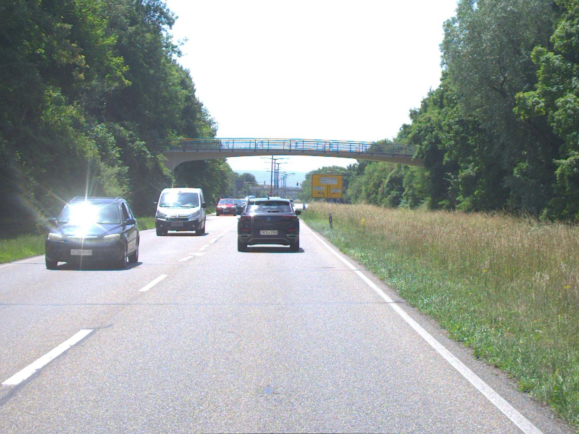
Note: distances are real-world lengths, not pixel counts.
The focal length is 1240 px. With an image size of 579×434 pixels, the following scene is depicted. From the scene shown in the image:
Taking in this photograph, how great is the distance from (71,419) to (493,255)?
51.5 ft

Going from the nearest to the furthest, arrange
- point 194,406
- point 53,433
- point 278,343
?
point 53,433 < point 194,406 < point 278,343

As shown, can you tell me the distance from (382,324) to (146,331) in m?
2.88

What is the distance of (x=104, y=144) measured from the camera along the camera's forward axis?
221ft

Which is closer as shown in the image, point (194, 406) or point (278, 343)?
point (194, 406)

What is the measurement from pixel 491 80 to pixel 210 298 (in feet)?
158

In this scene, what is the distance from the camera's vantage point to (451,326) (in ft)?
47.9

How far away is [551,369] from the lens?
426 inches

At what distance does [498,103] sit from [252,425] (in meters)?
59.5

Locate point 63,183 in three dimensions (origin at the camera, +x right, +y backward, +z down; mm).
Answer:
(-10449, -57414, -1543)

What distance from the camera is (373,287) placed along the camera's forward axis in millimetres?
21066

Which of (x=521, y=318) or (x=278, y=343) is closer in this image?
(x=278, y=343)

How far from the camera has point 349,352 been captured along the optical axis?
40.7 feet

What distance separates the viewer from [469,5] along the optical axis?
65961 millimetres

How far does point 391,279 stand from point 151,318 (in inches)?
317

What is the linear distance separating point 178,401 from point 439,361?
3.21 m

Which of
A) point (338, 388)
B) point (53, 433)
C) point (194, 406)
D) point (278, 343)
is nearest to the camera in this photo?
point (53, 433)

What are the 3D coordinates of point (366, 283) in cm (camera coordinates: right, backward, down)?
(136, -2204, 117)

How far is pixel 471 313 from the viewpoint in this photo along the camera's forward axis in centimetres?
1602

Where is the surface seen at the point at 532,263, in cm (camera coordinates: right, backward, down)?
(380, -1940, 73)

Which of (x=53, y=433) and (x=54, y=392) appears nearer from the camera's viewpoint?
(x=53, y=433)

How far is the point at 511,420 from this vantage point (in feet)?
28.2

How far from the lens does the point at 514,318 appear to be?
16139mm
